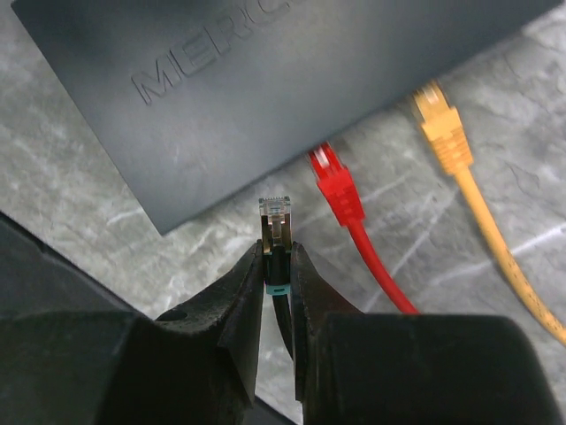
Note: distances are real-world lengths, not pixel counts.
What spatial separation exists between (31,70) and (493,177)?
8.09 inches

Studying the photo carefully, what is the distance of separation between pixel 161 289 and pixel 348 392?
15.9 centimetres

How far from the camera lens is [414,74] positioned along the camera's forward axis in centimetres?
11.5

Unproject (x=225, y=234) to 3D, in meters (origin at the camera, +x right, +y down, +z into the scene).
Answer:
(-0.030, 0.011, 0.162)

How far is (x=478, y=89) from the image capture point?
0.446 ft

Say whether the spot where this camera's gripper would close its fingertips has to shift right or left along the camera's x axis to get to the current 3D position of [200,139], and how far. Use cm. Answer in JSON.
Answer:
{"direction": "left", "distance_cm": 2.7}

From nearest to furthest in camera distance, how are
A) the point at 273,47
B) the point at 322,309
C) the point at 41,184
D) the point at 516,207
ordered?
the point at 322,309
the point at 273,47
the point at 516,207
the point at 41,184

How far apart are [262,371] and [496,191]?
5.45 inches

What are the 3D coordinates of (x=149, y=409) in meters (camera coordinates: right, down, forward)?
(-0.016, 0.023, 0.039)

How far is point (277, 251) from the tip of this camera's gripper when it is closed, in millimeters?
11

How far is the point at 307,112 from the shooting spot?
121mm

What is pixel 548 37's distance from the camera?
12.9 cm

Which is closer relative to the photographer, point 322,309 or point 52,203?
point 322,309

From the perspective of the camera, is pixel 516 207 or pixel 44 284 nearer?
pixel 516 207

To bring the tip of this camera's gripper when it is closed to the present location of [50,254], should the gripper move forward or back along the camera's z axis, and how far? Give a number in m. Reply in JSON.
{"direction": "forward", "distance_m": 0.024}

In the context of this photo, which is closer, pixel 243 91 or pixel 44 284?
pixel 243 91

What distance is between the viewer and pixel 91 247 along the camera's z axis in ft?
0.56

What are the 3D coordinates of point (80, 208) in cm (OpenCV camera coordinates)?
(-10.1, -0.1, 16.7)

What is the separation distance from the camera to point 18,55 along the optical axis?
0.501ft

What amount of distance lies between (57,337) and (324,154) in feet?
0.36

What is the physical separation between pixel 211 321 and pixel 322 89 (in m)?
0.09

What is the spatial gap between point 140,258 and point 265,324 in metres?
0.07

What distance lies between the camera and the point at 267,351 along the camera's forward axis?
0.569 feet

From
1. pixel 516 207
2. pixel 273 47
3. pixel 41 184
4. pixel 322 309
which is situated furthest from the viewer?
pixel 41 184

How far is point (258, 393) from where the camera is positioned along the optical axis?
0.18 metres

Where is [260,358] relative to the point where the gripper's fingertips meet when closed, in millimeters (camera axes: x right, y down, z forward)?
(-9, 56, 25)

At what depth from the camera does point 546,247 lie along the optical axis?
147mm
